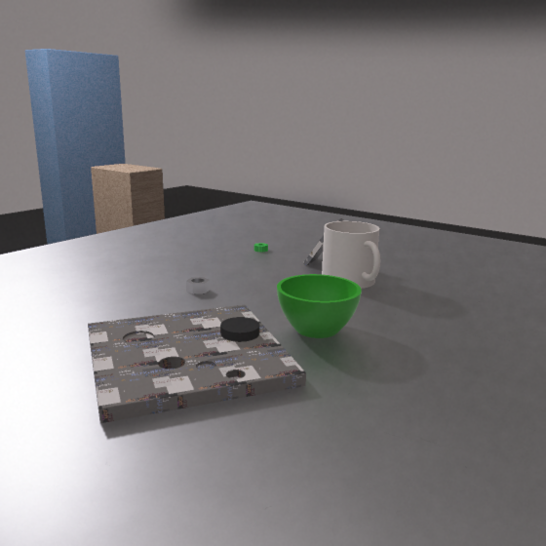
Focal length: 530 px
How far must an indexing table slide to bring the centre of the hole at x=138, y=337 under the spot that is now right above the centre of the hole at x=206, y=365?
11.3cm
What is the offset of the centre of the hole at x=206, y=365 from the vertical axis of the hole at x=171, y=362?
3.8cm
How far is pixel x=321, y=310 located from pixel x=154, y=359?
20.3cm
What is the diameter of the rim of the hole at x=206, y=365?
2.2cm
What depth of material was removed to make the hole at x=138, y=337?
0.3cm
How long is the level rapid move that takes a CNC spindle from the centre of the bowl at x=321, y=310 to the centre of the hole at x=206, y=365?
18.9cm
